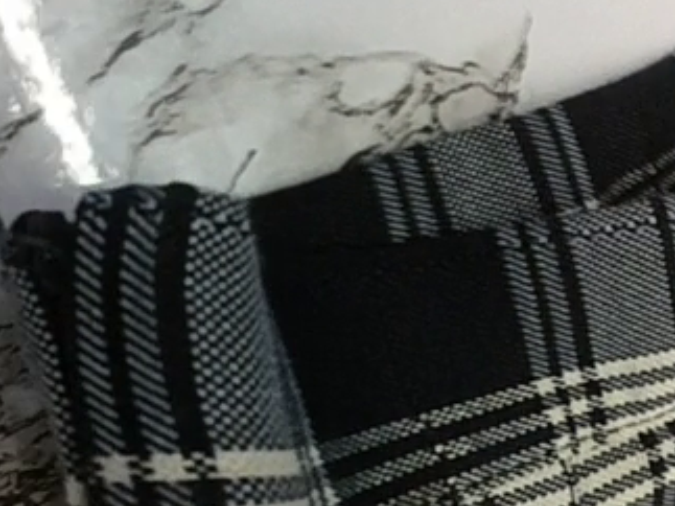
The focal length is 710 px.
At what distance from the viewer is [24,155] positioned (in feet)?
0.276

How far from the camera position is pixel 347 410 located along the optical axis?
0.314ft

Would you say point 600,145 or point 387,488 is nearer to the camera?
point 387,488

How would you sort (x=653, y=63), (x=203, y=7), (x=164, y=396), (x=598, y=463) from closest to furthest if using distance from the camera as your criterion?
(x=164, y=396), (x=203, y=7), (x=598, y=463), (x=653, y=63)

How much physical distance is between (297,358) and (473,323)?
0.089ft

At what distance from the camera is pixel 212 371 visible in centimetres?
6.6

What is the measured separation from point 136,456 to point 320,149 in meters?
0.056

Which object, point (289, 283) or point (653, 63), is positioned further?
point (653, 63)

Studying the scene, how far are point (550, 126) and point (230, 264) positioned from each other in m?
0.072

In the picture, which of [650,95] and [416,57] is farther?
[650,95]

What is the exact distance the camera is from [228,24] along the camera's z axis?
95 mm

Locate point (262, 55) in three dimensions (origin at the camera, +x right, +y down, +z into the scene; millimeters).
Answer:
(-11, -28, 98)

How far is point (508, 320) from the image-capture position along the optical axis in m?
0.105

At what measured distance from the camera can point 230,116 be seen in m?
0.096

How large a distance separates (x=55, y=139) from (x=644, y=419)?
10.8cm

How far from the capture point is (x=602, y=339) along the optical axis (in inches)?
4.40

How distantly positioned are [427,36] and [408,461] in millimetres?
66

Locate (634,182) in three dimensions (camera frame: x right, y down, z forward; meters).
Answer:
(0.056, -0.012, 0.124)

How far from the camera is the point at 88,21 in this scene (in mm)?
86

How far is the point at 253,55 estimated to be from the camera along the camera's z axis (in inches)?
3.82

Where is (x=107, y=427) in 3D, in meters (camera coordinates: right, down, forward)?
(-0.021, 0.017, 0.063)

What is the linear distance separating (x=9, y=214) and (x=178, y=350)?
0.036m

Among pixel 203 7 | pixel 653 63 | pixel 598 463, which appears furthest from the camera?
pixel 653 63
